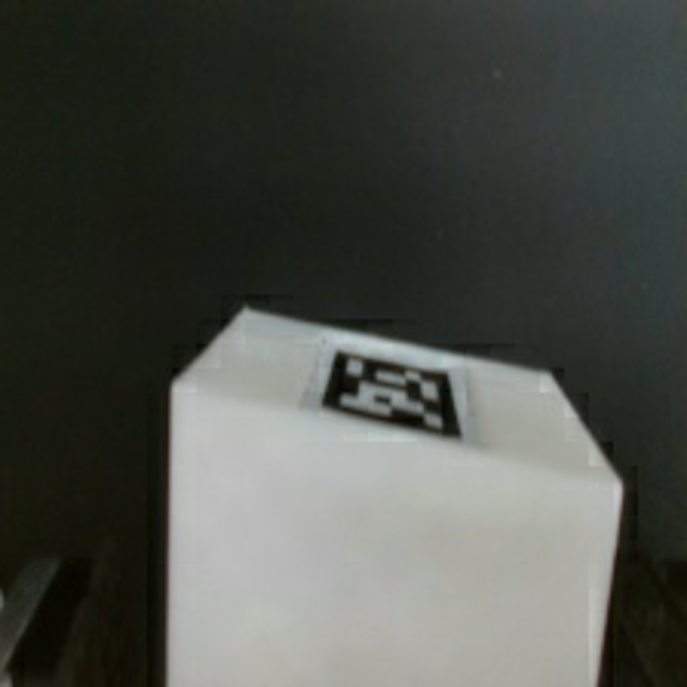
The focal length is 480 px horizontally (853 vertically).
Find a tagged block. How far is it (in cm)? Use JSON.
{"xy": [384, 522], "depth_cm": 6.5}
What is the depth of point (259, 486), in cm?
6.7
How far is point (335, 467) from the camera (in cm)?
6.5
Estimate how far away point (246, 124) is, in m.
0.091
